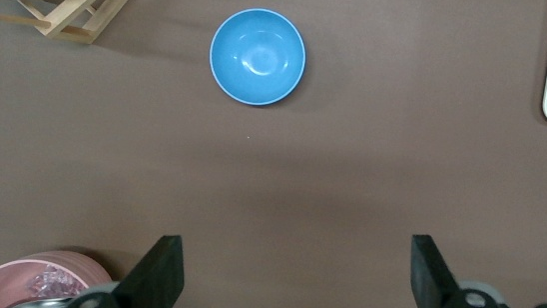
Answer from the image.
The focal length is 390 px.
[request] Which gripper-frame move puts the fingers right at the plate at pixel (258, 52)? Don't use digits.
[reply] left by three inches, up by four inches, forward by seventeen inches
